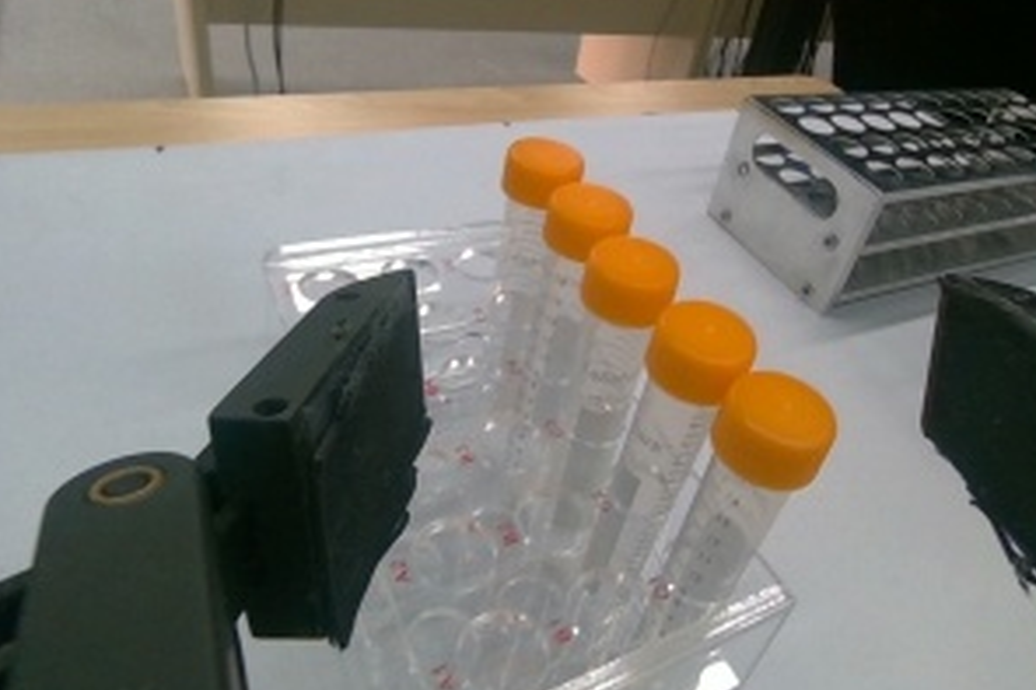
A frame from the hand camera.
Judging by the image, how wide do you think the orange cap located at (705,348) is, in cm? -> 1.9 centimetres
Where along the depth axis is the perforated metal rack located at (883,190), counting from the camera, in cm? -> 34.3 centimetres
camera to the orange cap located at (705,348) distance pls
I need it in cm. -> 14.7 centimetres
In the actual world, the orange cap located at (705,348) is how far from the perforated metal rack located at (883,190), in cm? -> 23.2 centimetres
